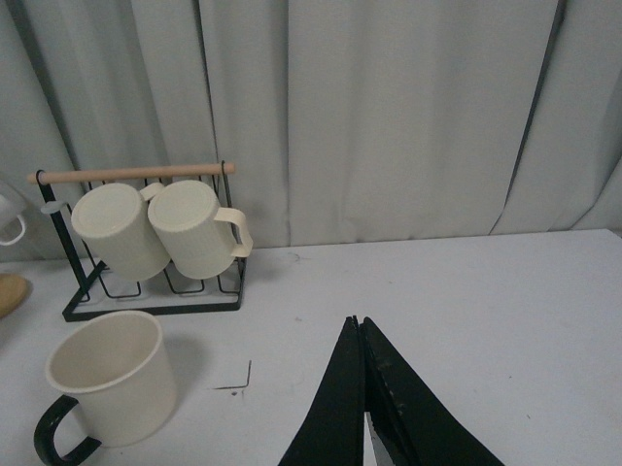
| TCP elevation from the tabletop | 26cm |
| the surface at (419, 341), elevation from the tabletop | 0cm |
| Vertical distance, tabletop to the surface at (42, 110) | 24cm |
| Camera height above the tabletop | 33cm |
